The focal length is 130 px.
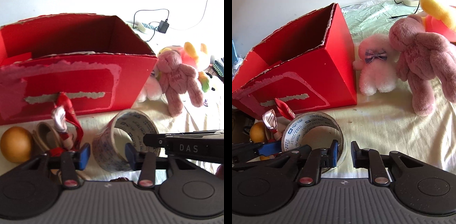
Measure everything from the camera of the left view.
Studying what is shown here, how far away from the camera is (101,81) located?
165 mm

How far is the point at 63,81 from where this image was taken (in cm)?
14.3

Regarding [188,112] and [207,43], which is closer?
[188,112]

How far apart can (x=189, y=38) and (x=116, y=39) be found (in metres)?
0.788

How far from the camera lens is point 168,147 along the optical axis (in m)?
0.114

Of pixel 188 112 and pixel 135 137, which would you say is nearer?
pixel 135 137

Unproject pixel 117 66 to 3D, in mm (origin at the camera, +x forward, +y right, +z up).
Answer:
(149, 7, 55)

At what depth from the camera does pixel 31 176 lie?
0.057m

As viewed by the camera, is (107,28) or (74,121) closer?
(74,121)

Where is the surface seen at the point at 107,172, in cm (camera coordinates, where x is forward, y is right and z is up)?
(17.9, -0.7, -9.1)

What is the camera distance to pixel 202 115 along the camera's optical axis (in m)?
0.301

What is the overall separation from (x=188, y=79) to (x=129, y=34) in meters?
0.151

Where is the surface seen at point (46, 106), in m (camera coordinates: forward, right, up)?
(0.173, -0.096, 0.008)

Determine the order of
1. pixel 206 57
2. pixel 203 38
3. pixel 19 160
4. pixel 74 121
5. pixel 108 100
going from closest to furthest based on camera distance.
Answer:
pixel 19 160, pixel 74 121, pixel 108 100, pixel 206 57, pixel 203 38

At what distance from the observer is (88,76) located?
150 millimetres

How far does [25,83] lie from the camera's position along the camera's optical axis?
124 mm

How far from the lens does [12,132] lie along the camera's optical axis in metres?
0.127

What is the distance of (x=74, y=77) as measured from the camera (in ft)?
0.474

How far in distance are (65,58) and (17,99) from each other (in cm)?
9.3

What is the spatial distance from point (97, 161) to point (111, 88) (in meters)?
0.107

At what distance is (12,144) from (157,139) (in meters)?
0.174

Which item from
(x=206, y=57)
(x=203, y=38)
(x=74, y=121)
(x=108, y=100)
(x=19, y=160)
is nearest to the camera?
(x=19, y=160)

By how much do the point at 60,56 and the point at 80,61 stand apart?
0.076ft
